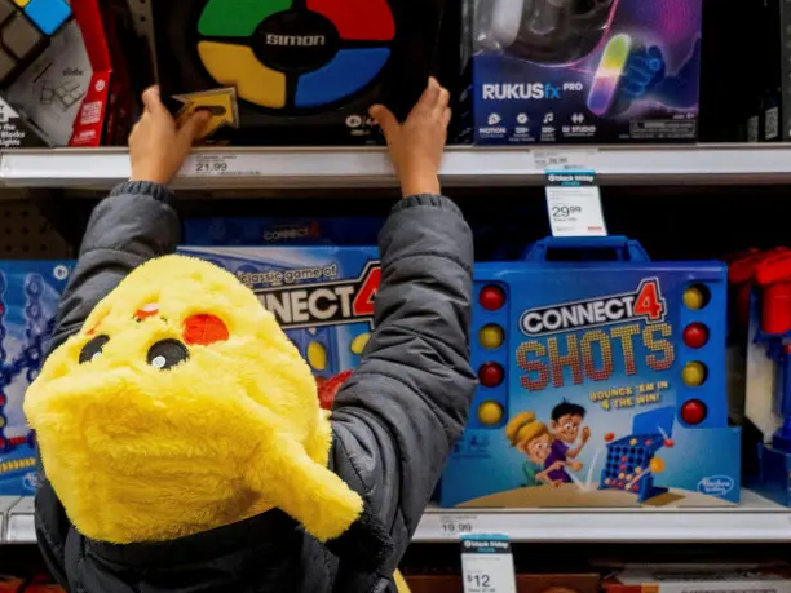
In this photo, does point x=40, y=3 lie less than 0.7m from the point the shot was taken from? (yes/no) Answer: no
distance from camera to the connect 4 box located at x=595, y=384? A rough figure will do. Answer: The picture puts the connect 4 box located at x=595, y=384 at a depth of 1.16m.
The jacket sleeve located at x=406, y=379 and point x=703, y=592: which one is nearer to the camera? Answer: Between the jacket sleeve located at x=406, y=379 and point x=703, y=592, the one more in the foreground is the jacket sleeve located at x=406, y=379.
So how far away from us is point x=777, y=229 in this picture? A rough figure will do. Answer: From where the picture was taken, point x=777, y=229 is about 1.49m away.
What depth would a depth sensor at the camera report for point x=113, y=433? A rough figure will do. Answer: The camera depth at point x=113, y=433 is 0.70m.
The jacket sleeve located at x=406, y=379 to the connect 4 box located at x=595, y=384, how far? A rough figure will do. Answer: As the crow flies, the jacket sleeve located at x=406, y=379 to the connect 4 box located at x=595, y=384 is 0.30m.
